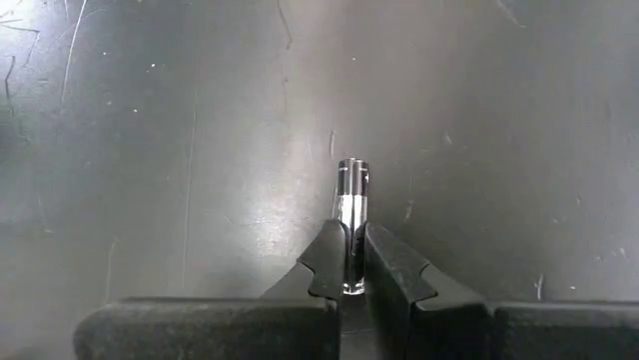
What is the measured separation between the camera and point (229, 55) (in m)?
0.127

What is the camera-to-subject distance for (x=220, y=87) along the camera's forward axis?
0.126m

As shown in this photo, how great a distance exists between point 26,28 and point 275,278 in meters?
0.154

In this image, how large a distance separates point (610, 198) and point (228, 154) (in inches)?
5.19

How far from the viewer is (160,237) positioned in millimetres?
120

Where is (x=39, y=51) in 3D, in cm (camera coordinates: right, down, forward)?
(-12.2, -5.7, 13.8)

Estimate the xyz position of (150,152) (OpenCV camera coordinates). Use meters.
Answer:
(-0.067, -0.012, 0.126)

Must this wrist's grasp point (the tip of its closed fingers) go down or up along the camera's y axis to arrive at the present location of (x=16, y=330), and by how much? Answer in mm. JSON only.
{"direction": "down", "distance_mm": 37}

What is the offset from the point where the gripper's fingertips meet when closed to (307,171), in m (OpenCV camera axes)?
(-0.016, -0.023, 0.008)

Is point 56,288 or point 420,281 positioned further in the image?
point 56,288

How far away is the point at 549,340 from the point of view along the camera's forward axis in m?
0.035

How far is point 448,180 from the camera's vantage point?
11.1cm

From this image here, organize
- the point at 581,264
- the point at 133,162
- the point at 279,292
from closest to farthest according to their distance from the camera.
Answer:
the point at 279,292, the point at 581,264, the point at 133,162

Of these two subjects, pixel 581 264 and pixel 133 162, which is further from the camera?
pixel 133 162

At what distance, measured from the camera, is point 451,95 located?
0.115 meters

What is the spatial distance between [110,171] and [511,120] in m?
0.151

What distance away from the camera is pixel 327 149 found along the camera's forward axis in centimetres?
11.8

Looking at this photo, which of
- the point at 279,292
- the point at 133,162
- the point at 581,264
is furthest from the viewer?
the point at 133,162

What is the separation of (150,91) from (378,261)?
0.112 metres

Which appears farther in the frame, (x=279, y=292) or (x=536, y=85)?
(x=536, y=85)

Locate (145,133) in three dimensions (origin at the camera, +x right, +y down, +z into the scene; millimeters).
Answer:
(-70, -19, 127)

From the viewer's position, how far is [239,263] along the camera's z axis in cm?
11.6

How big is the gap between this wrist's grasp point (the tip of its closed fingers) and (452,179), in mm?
40

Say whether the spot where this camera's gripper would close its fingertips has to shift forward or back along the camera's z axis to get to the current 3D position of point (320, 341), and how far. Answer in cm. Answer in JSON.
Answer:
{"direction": "back", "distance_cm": 7.3}

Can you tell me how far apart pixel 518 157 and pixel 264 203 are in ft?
0.295

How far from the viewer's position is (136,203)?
123mm
